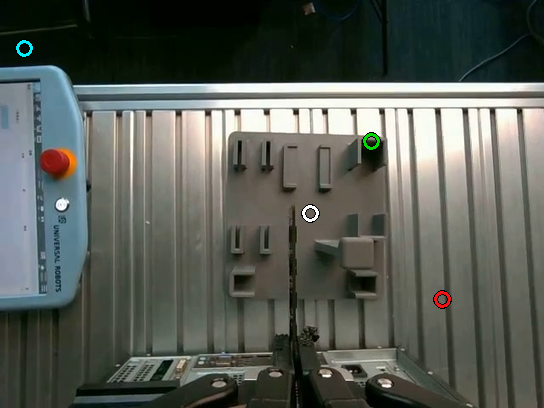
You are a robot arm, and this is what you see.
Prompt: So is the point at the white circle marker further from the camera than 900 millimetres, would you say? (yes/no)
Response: No

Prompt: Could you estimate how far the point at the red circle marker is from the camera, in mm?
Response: 445 millimetres

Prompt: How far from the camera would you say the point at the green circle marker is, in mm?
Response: 412 millimetres

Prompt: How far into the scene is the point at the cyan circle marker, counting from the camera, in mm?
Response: 1273 millimetres

